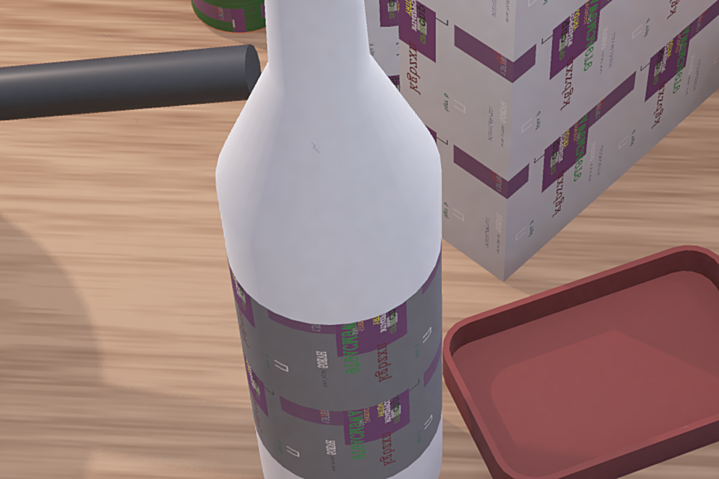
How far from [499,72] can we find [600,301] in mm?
139

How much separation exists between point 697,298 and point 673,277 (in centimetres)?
1.5

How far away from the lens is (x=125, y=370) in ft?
2.493

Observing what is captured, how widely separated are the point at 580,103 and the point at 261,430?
0.642 ft

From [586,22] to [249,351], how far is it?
0.194m

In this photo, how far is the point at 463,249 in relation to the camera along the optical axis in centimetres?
78.9

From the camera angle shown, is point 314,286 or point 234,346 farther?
point 234,346

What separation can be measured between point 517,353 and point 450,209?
0.072 metres

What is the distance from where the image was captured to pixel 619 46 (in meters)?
0.733

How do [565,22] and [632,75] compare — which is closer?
[565,22]

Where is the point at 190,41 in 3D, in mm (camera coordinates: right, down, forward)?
(-86, -101, 882)

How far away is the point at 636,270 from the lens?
2.508 ft

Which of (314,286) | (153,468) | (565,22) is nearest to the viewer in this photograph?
(314,286)

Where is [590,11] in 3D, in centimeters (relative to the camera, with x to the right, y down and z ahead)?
(9.2, -9.1, 69.3)

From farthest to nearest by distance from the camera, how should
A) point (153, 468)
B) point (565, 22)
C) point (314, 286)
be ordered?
point (153, 468) > point (565, 22) > point (314, 286)

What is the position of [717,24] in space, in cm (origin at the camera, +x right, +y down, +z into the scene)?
(16.6, -10.0, 80.1)

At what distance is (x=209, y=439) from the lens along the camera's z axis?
2.416 ft

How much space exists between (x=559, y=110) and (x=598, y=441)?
140 millimetres

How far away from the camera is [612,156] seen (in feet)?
2.604

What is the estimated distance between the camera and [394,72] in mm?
790

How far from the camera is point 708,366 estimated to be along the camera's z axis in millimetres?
746

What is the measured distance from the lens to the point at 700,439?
2.357 ft

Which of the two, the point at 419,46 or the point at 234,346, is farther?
the point at 234,346
